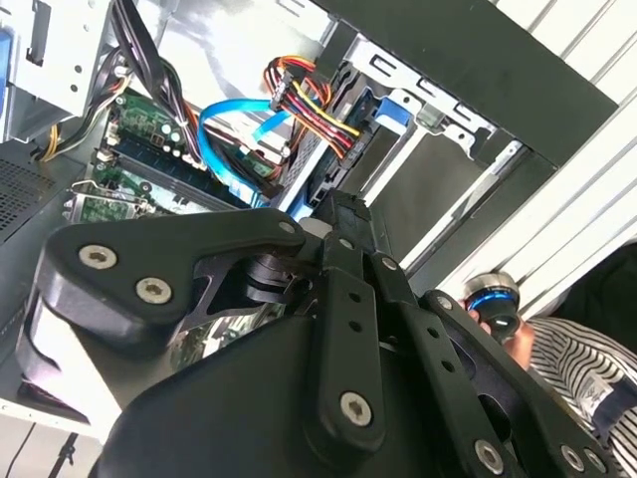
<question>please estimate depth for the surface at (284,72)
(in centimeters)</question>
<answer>About 19.8cm</answer>
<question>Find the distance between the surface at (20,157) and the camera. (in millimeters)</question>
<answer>About 345mm</answer>
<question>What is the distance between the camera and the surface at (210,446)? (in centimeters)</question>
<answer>About 5.5cm</answer>
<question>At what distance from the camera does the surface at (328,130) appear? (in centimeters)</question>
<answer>About 20.5cm</answer>
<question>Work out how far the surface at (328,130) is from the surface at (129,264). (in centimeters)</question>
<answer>About 15.1cm</answer>
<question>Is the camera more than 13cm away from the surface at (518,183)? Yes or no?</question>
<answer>Yes</answer>
